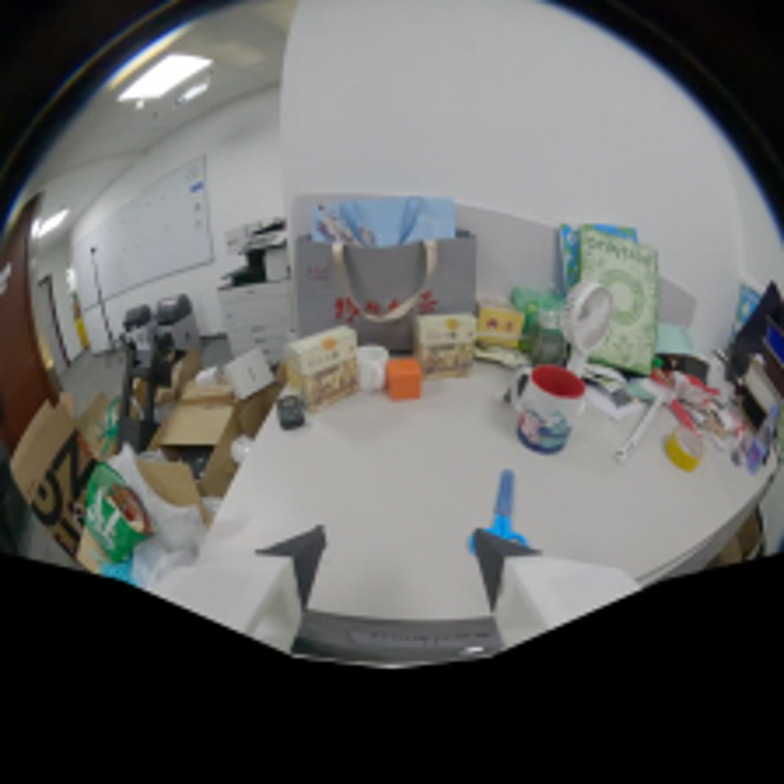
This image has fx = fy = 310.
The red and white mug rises 9.4 cm from the table.
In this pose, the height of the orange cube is 4.8 cm.
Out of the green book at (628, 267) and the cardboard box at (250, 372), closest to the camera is the green book.
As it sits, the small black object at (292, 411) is 1.9 cm tall.
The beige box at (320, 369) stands 11.0 cm high.
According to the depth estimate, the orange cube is 47.9 cm from the camera.
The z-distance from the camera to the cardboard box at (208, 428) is 131.8 cm.
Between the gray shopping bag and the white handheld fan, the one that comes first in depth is the white handheld fan.
